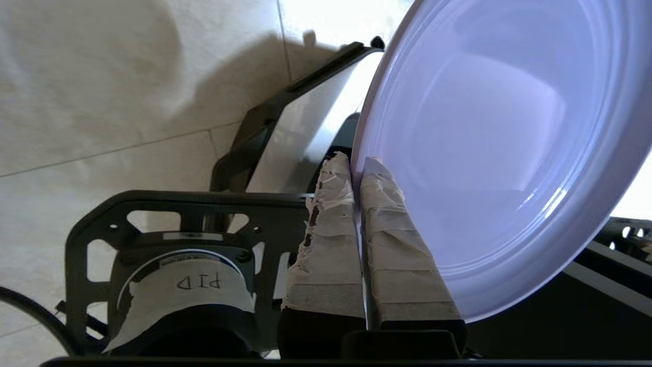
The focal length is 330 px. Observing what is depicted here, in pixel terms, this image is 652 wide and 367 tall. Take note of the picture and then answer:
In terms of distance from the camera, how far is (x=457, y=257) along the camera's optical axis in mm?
195

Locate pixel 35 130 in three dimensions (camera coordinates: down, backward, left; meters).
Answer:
(-0.098, -0.554, 0.497)

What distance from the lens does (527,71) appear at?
168mm

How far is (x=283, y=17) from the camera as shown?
0.617 metres

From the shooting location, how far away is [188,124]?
0.636 m

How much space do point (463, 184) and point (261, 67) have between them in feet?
1.808

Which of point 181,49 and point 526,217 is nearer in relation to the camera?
point 526,217

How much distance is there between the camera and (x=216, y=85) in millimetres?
625

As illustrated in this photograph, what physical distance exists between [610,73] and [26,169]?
2.593 ft

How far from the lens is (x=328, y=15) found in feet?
2.113

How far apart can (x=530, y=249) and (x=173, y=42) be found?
614 mm

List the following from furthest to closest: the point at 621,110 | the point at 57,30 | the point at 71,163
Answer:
1. the point at 71,163
2. the point at 57,30
3. the point at 621,110

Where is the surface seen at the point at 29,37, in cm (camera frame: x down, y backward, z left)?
(-23.2, -50.3, 45.9)

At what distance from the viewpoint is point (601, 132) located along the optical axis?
0.621 feet

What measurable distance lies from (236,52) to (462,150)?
1.811 ft

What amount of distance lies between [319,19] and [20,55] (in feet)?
1.631

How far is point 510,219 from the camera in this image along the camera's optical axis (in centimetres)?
20.1

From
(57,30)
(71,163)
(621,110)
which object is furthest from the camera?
(71,163)

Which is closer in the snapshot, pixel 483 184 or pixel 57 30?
pixel 483 184

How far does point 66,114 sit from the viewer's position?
1.837 ft

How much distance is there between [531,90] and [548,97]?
1.4 centimetres

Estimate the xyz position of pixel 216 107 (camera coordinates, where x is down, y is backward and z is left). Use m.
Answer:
(-0.157, -0.641, 0.215)

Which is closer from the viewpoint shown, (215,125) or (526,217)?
(526,217)
